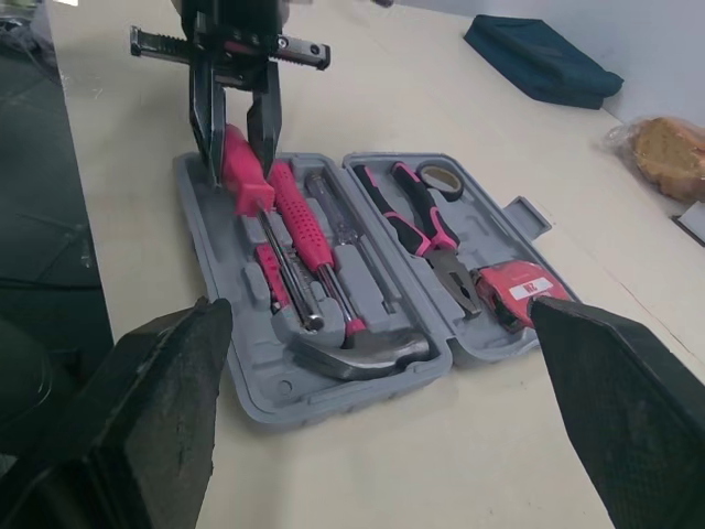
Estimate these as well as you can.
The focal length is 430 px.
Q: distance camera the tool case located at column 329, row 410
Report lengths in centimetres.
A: Roughly 21.1 centimetres.
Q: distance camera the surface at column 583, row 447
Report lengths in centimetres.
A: Roughly 7.8 centimetres.
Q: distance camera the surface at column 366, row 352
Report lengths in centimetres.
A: Roughly 24.2 centimetres.
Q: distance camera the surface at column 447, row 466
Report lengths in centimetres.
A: Roughly 23.3 centimetres.
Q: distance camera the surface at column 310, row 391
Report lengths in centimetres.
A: Roughly 22.4 centimetres.
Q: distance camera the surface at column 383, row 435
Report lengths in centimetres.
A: Roughly 23.2 centimetres.
